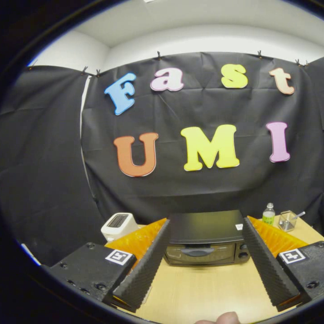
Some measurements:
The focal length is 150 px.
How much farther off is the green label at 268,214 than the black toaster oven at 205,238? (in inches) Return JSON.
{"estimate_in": 3.0}
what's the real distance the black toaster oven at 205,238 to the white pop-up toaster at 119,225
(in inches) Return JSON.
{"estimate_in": 16.4}
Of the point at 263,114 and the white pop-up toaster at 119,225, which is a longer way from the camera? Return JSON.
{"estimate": "point at 263,114"}
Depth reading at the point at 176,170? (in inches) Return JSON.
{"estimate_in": 35.1}
